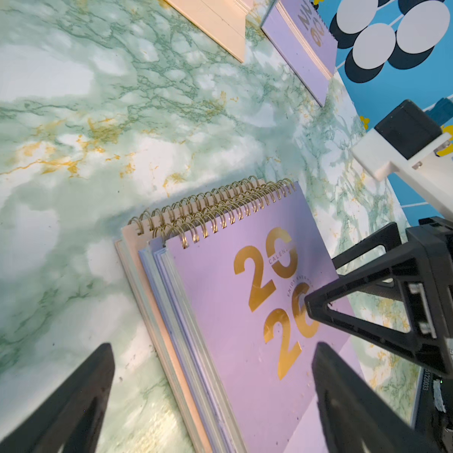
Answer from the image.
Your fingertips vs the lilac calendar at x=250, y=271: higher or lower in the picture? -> Lower.
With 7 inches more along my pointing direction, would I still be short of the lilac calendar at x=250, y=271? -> No.
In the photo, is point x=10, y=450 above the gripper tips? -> No.
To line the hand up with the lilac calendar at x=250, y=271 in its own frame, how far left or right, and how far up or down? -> 2.9 centimeters right; 2.2 centimeters down.
